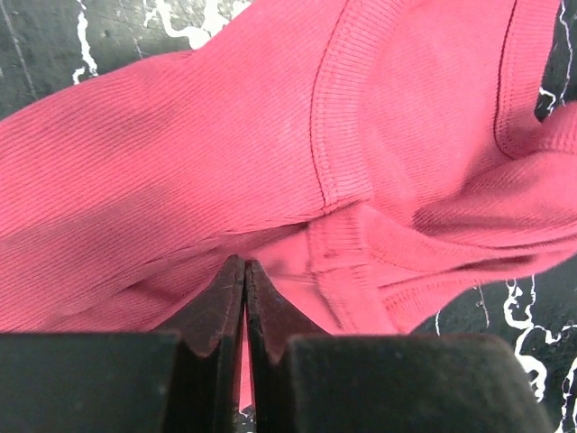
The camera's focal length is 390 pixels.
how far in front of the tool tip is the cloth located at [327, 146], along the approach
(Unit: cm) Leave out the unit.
3.2
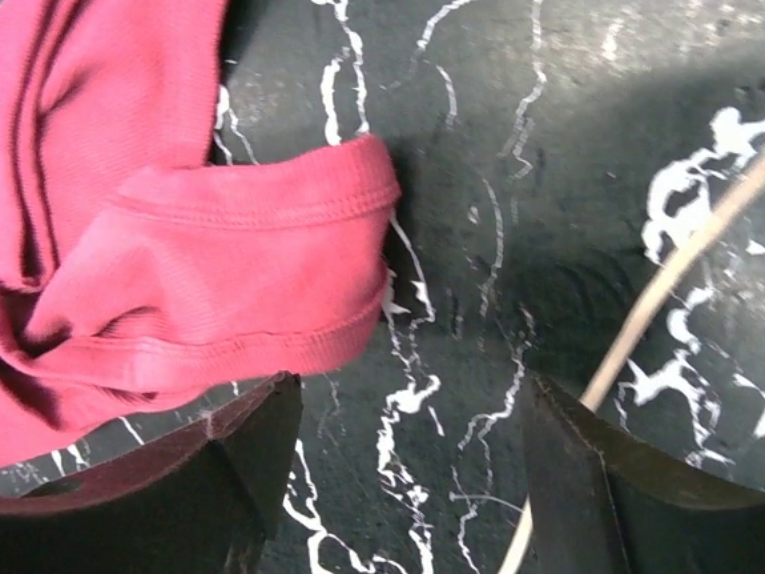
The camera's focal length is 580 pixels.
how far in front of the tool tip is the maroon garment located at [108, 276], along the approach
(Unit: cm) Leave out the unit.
4.6
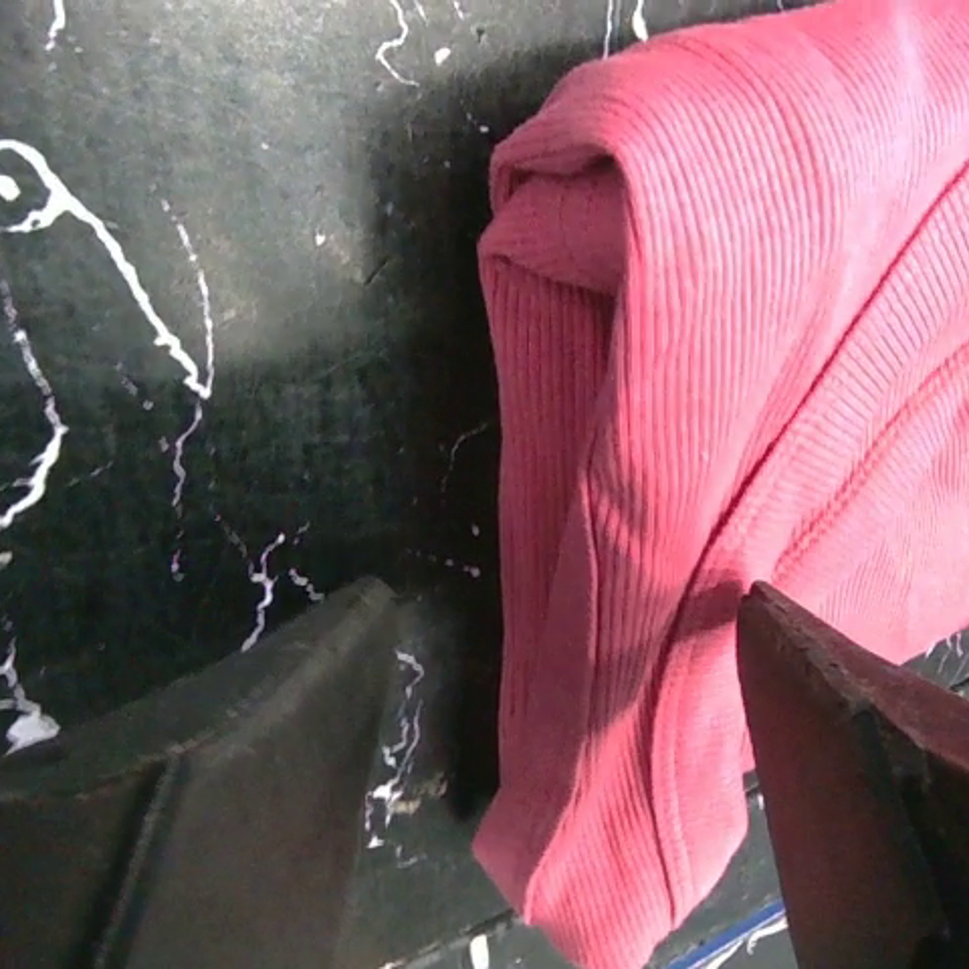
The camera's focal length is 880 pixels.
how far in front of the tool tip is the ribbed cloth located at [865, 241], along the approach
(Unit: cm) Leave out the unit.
1.9
